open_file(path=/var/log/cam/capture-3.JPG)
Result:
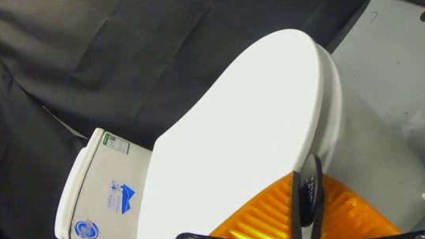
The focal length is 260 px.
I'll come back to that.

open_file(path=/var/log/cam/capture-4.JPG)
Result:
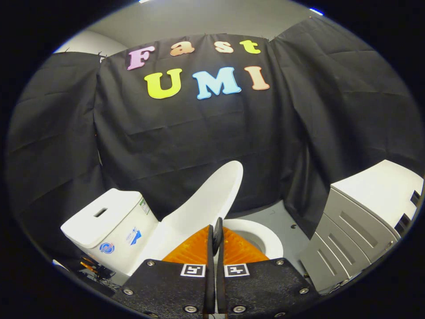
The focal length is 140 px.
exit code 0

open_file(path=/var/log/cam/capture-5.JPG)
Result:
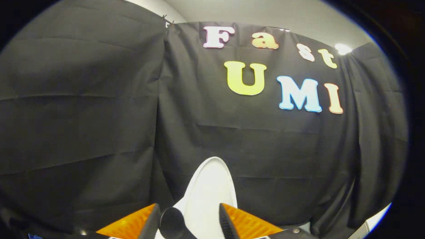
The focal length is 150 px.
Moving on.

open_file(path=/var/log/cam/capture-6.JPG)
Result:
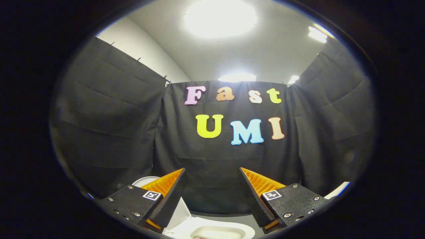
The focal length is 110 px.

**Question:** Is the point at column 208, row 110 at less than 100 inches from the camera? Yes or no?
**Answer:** Yes.

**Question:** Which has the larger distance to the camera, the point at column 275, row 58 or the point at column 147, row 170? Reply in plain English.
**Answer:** Between the point at column 147, row 170 and the point at column 275, row 58, the one that lies farther from the camera is the point at column 275, row 58.

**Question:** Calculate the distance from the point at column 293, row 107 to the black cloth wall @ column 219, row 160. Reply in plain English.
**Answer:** Measured point to point, the point at column 293, row 107 and the black cloth wall @ column 219, row 160 are 47.1 inches apart.

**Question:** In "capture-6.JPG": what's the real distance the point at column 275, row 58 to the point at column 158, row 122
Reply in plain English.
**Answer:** From the point at column 275, row 58 to the point at column 158, row 122 it is 129.5 inches.

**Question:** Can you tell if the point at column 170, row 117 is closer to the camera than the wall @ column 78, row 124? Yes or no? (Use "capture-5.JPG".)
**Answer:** No.

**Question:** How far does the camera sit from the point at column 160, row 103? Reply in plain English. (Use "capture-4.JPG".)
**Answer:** The point at column 160, row 103 has a depth from the camera of 40.8 inches.

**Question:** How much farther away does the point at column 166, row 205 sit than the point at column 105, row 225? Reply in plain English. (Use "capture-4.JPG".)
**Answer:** From the viewpoint, the point at column 166, row 205 is farther than the point at column 105, row 225 by approximately 33.2 inches.

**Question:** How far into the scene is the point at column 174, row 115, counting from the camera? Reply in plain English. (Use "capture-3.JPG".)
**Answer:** The point at column 174, row 115 lies at roughly 47.3 inches from the camera.

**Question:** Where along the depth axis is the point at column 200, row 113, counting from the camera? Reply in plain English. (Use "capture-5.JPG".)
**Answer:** The point at column 200, row 113 lies at roughly 42.6 inches from the camera.

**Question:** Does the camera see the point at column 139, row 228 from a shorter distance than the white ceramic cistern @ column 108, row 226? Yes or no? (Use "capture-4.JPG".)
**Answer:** No.

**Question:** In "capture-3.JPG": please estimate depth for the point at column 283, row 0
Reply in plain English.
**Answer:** The point at column 283, row 0 has a depth from the camera of 35.1 inches.

